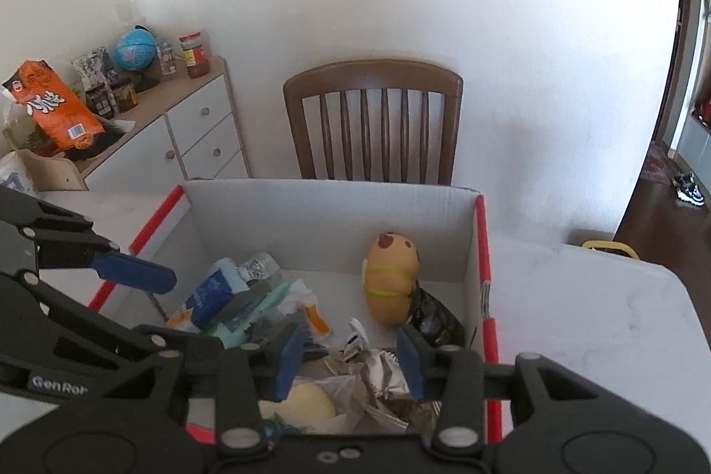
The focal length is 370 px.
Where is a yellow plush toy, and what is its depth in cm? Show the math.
Location: (392, 278)
Endpoints: (378, 321), (398, 235)
Span in the image = √((398 − 378)² + (321 − 235)²) = 88 px
Physical span ≈ 7.4 cm
Depth = focal length × physical span ÷ span in the image = 370 × 7.4 ÷ 88 = 31.1 cm
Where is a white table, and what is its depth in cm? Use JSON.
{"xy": [583, 303], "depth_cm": 31.6}
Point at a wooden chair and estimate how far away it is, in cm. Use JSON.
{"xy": [376, 75], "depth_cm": 85.3}
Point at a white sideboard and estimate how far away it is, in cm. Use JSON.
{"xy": [176, 140], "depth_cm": 83.9}
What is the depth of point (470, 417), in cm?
6.2
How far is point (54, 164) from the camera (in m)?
0.549
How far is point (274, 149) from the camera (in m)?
1.165
